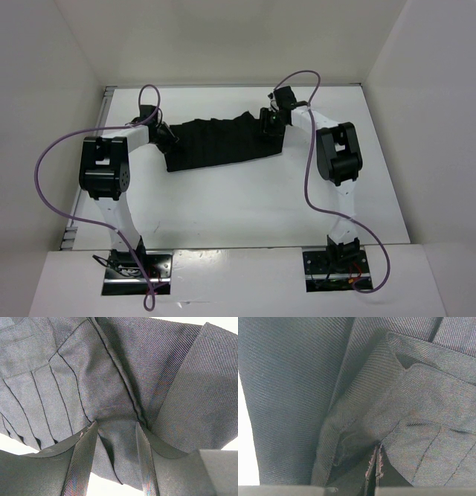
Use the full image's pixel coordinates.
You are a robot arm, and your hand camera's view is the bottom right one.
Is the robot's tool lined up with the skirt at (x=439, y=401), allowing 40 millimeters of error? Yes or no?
No
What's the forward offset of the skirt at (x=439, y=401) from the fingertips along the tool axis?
That'd be 17 millimeters.
